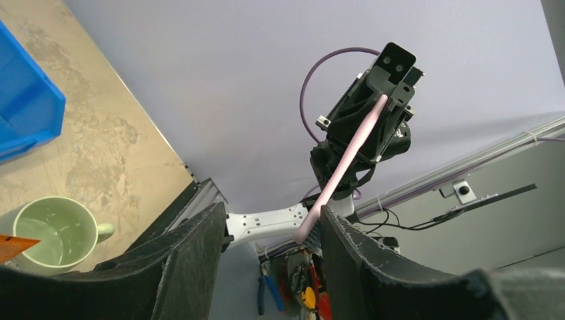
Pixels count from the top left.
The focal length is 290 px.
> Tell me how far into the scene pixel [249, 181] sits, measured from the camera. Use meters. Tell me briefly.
Measured from the camera, pixel [249, 181] is 0.865 meters away.
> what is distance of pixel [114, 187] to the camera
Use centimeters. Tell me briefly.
Pixel [114, 187] has a depth from the camera of 57.5 centimeters.
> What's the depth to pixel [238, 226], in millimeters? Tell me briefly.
The range from the camera to pixel [238, 226] is 579 millimeters.
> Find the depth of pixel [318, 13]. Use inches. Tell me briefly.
In camera coordinates, pixel [318, 13] has a depth of 26.2 inches.
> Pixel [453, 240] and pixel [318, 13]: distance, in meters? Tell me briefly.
The vector from pixel [453, 240] to pixel [318, 13] has a length of 2.605 meters.
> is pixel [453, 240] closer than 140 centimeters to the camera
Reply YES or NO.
NO.
